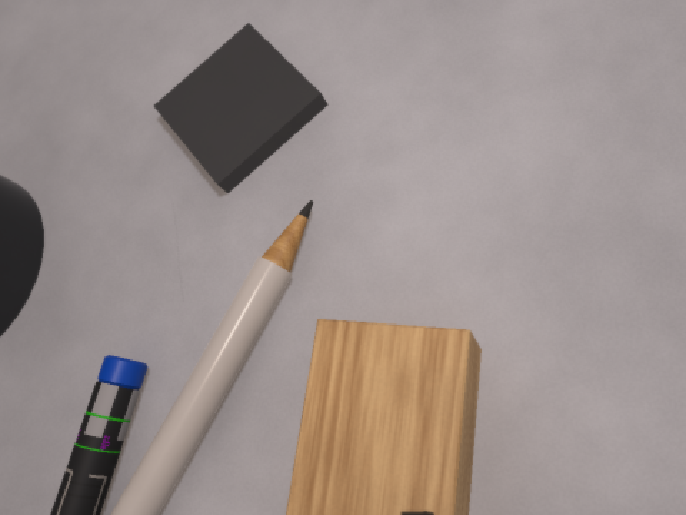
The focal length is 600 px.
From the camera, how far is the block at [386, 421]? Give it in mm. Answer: 158 mm
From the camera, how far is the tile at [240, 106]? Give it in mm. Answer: 240 mm
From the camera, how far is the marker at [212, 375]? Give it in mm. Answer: 200 mm
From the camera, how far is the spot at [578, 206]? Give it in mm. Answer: 192 mm
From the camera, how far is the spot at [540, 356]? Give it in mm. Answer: 180 mm
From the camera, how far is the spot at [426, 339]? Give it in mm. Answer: 162 mm
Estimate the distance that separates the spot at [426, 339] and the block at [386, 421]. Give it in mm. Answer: 24 mm
